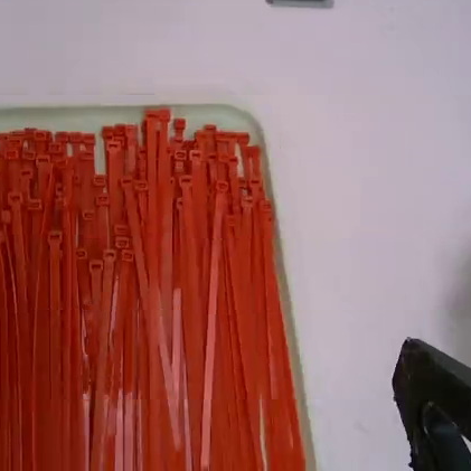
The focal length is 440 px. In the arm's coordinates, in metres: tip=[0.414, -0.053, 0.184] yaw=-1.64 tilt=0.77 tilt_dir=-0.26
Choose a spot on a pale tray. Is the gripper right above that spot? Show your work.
Pale tray: at (54, 115)
Going straight down, the gripper lands at: (128, 349)
Offset right in the picture ~ -0.059 m
Offset up in the picture ~ 0.160 m
Picture right, in the arm's axes = (cos(yaw), sin(yaw)) = (cos(-1.64), sin(-1.64)) = (-0.069, -0.998)
Picture up, in the arm's axes = (-sin(yaw), cos(yaw)) = (0.998, -0.069)
Move = offset right * picture right + offset up * picture up = -0.059 * (-0.069, -0.998) + 0.160 * (0.998, -0.069) = (0.164, 0.048) m
Goal = tip + move = (0.414, -0.053) + (0.164, 0.048) = (0.578, -0.005) m
Length of the move = sqrt(0.164**2 + 0.048**2) = 0.171 m
Lined up (within 0.02 m)? 0.171 >= 0.02, so no
